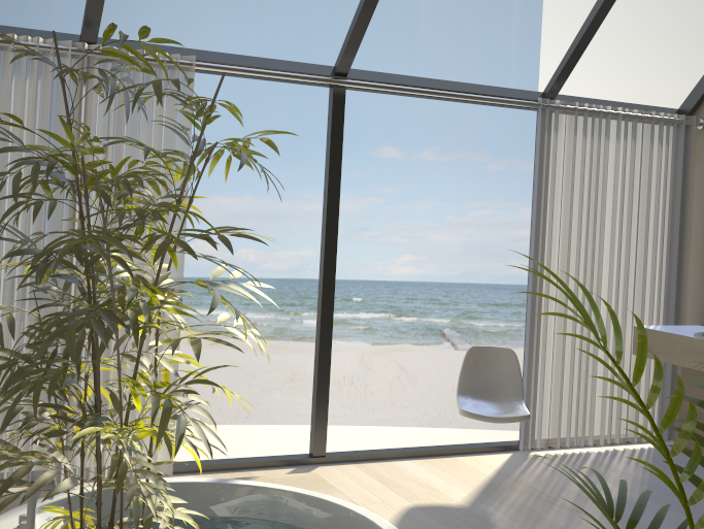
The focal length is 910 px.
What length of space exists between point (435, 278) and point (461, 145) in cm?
236

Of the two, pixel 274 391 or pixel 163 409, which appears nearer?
pixel 163 409

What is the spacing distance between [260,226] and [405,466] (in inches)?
416

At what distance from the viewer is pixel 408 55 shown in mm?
15618

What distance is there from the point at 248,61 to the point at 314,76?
1.16ft

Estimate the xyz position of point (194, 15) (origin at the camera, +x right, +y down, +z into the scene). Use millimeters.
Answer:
(-2596, -4085, 14757)

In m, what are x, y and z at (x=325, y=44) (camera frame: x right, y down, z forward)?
(-0.46, -3.74, 15.36)

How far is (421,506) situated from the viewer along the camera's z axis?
4409 millimetres

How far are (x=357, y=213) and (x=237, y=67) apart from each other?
11146 millimetres

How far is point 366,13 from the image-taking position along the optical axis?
15.2 feet

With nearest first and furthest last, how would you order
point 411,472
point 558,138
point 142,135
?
point 142,135 → point 411,472 → point 558,138

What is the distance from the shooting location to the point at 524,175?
16.0m

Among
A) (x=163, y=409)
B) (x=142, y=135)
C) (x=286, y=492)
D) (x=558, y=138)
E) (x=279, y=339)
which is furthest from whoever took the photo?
(x=279, y=339)

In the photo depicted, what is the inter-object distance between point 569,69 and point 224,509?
10.3 ft

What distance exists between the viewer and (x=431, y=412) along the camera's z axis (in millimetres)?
16082

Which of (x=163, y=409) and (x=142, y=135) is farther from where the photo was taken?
(x=142, y=135)

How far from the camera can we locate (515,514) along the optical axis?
4.39 m

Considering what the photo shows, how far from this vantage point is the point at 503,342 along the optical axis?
16118 millimetres

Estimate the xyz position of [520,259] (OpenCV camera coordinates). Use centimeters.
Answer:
(294, -10, 1604)

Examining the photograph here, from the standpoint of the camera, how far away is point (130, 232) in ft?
14.4

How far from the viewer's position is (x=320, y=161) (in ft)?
50.8

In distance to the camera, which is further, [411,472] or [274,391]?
[274,391]

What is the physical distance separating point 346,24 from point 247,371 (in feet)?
20.1
